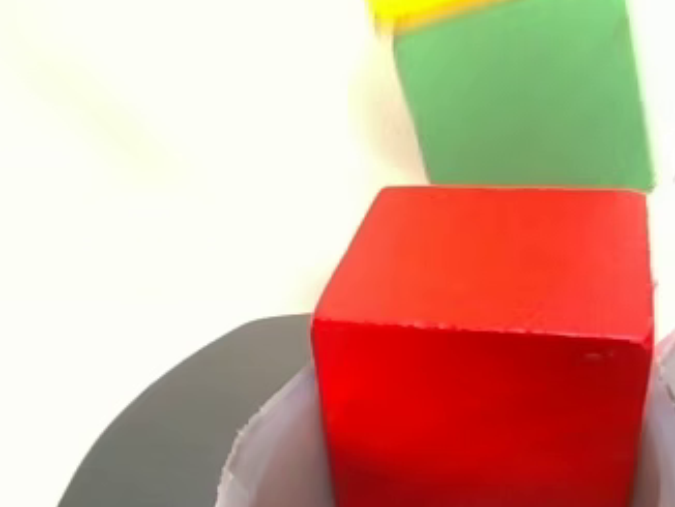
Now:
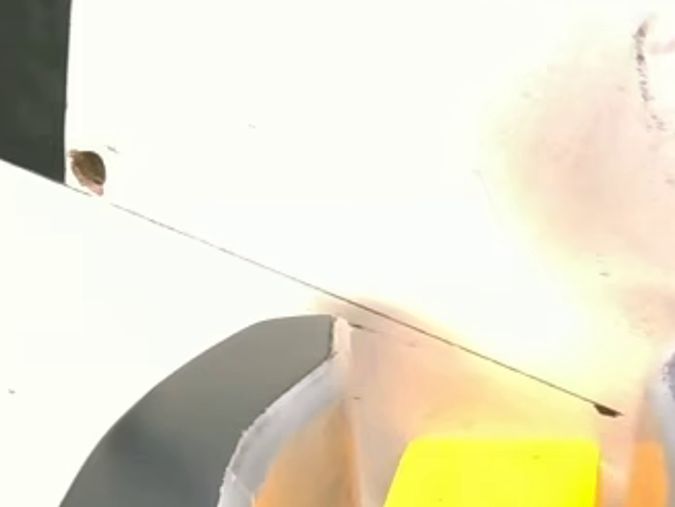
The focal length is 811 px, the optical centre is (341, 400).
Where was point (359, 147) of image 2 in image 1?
out of view
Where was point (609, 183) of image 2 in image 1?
out of view
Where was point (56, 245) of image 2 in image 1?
out of view
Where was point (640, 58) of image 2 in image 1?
out of view
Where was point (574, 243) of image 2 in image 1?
out of view
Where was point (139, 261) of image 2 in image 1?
out of view
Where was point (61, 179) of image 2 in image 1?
out of view
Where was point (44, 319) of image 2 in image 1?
out of view
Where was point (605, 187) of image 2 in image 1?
out of view
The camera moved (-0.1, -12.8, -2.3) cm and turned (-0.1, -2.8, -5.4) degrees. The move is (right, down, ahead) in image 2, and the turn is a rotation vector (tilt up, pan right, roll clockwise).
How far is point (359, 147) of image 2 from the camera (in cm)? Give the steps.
Match in image 1: out of view, so can't triangulate
Estimated depth ≈ 14.2 cm
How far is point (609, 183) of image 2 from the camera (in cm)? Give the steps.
Match in image 1: out of view, so can't triangulate
Estimated depth ≈ 13.4 cm
